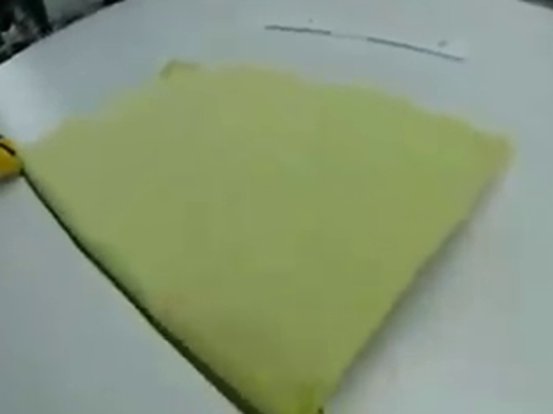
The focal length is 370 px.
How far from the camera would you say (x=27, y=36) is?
3978 mm

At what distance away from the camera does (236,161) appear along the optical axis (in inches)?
9.07

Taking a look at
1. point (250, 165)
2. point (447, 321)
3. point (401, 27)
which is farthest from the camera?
point (401, 27)

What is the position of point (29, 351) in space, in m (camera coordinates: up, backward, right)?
(-0.070, -0.154, -0.130)

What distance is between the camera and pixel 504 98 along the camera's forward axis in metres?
0.27

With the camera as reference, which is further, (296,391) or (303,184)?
(303,184)

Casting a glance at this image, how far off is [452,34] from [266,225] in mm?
409

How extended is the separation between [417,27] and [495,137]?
0.965ft

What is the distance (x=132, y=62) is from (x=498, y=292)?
1.779 ft

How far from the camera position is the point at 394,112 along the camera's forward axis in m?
0.25

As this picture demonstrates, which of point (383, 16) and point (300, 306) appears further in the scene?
point (383, 16)

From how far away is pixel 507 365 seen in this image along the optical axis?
0.382 ft

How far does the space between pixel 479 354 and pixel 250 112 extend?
0.745 ft

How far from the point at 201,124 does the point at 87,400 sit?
208mm

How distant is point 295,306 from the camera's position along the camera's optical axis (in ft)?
0.47

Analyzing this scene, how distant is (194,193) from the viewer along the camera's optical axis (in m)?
0.21

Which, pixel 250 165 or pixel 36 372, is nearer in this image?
pixel 36 372

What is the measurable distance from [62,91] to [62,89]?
0.01 metres

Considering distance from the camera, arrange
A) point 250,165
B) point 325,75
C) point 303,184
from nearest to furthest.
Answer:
point 303,184 < point 250,165 < point 325,75

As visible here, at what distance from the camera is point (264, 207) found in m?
0.19

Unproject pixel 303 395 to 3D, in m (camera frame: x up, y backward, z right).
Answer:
(-0.065, -0.118, 0.009)

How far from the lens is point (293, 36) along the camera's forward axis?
0.45m

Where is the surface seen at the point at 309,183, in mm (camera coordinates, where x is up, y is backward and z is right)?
(13, -202, 18)
